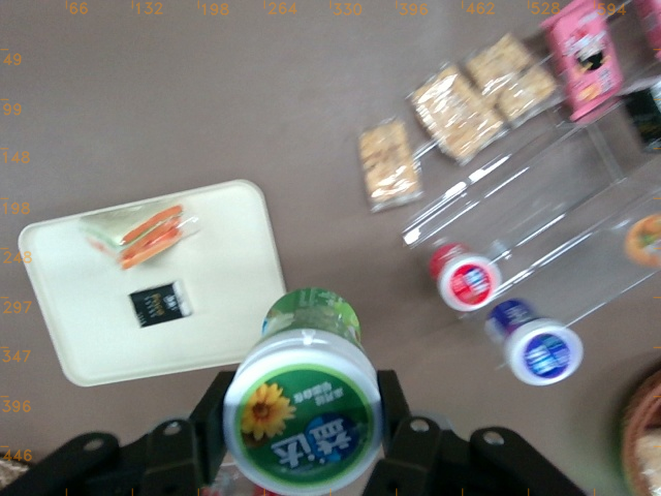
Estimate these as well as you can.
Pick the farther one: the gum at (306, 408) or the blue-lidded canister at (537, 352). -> The blue-lidded canister
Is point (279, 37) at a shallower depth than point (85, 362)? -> Yes
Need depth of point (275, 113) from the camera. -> 54.0 cm
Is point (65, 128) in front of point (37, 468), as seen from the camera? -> No
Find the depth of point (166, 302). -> 57.9 cm
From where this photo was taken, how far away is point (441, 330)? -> 58.6 cm
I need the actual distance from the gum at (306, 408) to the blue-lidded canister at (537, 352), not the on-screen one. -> 28.3 cm
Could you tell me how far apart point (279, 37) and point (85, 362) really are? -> 57.8 cm
